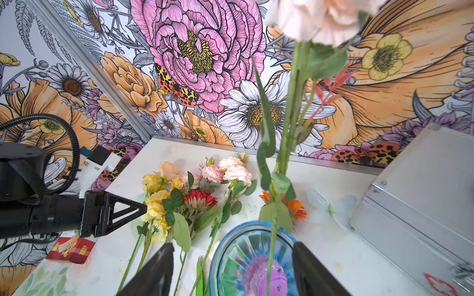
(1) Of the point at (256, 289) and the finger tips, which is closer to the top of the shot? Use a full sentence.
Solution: The finger tips are nearer the top of the shot than the point at (256, 289).
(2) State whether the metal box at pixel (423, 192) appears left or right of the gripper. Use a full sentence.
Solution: For alignment with the metal box at pixel (423, 192), the direction of travel is right.
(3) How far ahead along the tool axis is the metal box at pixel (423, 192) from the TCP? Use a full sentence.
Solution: In the pointing direction, the distance still to close between the jaws and the metal box at pixel (423, 192) is 11.0 centimeters.
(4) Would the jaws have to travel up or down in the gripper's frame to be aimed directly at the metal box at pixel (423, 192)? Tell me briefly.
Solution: Go down.
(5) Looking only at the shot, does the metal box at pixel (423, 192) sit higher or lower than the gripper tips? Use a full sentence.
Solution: In the shot, the metal box at pixel (423, 192) appears higher than the gripper tips.
